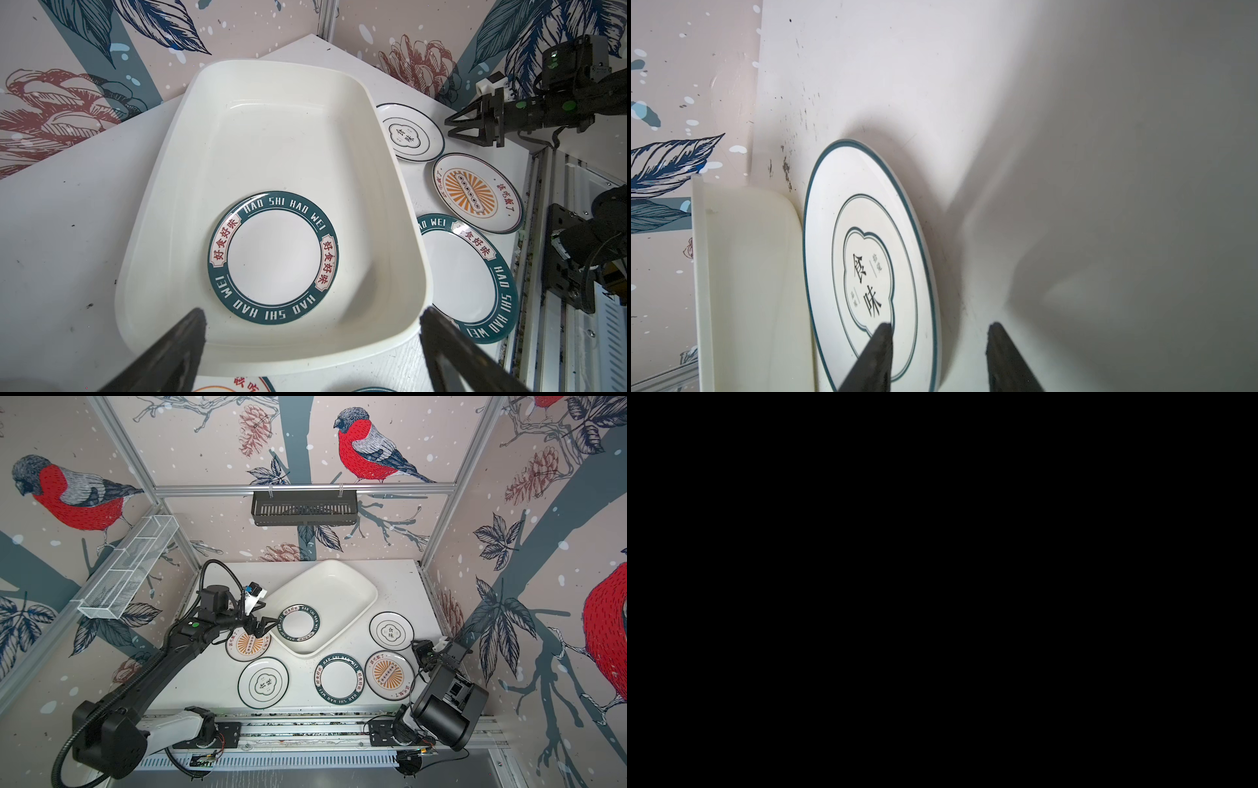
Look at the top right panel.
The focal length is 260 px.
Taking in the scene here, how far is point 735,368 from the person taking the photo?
0.212m

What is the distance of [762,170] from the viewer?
427 mm

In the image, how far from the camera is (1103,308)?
82 millimetres

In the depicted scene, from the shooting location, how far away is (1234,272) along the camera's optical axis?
6.2cm

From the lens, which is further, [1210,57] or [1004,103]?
[1004,103]

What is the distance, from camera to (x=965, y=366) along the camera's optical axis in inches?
4.95

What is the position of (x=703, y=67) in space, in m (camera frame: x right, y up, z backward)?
(-0.379, 0.189, -0.388)

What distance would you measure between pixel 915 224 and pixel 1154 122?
0.328 feet

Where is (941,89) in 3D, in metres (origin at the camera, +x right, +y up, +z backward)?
(-0.001, 0.049, -0.124)

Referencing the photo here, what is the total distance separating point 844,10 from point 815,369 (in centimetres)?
32.8

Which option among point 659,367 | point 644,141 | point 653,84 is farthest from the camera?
point 659,367

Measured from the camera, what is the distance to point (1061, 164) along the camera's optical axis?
0.288 feet

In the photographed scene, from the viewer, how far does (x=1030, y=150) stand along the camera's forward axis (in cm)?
9.5

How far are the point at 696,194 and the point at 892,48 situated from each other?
0.691 ft

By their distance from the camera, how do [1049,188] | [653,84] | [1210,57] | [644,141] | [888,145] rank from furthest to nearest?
[644,141]
[653,84]
[888,145]
[1049,188]
[1210,57]

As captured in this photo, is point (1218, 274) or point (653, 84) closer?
point (1218, 274)

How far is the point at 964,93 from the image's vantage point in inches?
4.50

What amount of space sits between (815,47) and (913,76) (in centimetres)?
15.6

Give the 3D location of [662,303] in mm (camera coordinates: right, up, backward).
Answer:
(-683, -244, -607)

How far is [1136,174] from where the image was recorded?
74 millimetres

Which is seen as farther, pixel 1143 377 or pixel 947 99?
pixel 947 99

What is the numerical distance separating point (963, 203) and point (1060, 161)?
0.046m
